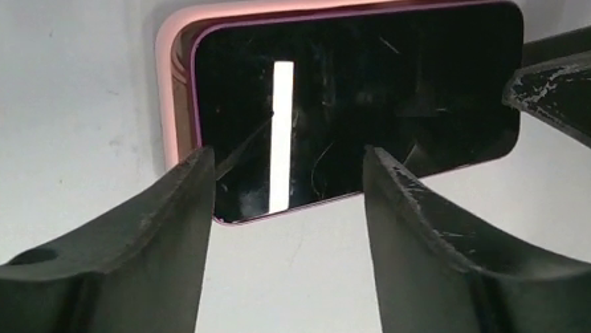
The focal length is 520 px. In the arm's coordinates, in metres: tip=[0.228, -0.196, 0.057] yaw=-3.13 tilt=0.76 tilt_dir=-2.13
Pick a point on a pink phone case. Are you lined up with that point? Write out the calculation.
Pink phone case: at (174, 63)
Where the gripper would land if lowered straight down: (251, 131)
Gap right in the image ≈ -0.022 m
Gap up in the image ≈ 0.023 m
Image right, in the arm's axes = (cos(yaw), sin(yaw)) = (cos(-3.13), sin(-3.13)) = (-1.000, -0.012)
Image up, in the arm's axes = (-sin(yaw), cos(yaw)) = (0.012, -1.000)
Move = gap right × image right + gap up × image up = -0.022 × (-1.000, -0.012) + 0.023 × (0.012, -1.000) = (0.022, -0.023) m
Goal = tip + move = (0.228, -0.196) + (0.022, -0.023) = (0.250, -0.219) m
Length of the move = √(0.022² + (-0.023)²) = 0.032 m
Lined up (within 0.02 m)? 0.032 ≥ 0.02, so no
